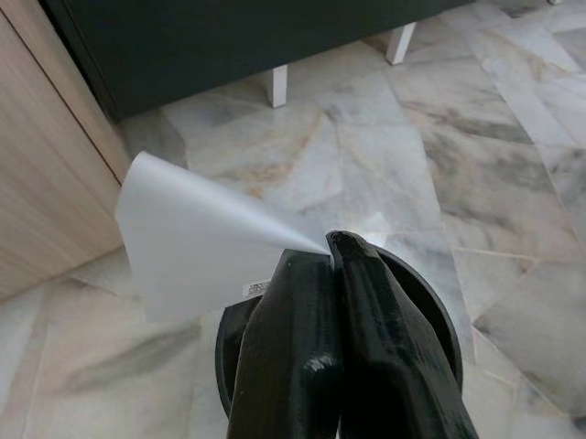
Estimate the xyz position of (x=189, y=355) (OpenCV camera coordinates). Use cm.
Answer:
(-18.6, 25.0, 65.9)

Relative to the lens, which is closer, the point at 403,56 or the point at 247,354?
the point at 247,354

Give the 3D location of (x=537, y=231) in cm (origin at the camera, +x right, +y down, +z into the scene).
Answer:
(53.9, 3.7, 81.8)

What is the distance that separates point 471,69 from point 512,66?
128 millimetres

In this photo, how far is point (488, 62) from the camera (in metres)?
1.051

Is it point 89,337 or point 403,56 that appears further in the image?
point 403,56

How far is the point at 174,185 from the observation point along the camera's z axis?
87 millimetres

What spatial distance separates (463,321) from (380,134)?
1.529ft

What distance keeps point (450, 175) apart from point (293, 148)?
1.229ft

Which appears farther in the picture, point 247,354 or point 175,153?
point 175,153

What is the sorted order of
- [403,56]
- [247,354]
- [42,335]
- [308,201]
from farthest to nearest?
1. [403,56]
2. [308,201]
3. [42,335]
4. [247,354]

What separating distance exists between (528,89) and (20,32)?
113.3cm

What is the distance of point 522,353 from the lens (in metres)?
0.702

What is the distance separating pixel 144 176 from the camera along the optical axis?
8.7cm

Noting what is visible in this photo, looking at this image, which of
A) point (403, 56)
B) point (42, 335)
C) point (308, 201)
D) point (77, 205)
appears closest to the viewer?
point (77, 205)

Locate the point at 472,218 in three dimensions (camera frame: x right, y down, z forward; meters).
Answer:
(0.398, 0.006, 0.823)

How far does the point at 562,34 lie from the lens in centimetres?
112.3

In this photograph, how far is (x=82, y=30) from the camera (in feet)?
1.570

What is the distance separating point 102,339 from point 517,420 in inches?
29.57

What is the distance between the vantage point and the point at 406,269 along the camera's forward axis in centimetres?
45.6

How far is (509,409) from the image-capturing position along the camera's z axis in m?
0.657

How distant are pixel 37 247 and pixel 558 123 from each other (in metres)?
1.176

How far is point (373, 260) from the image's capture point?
0.245 ft
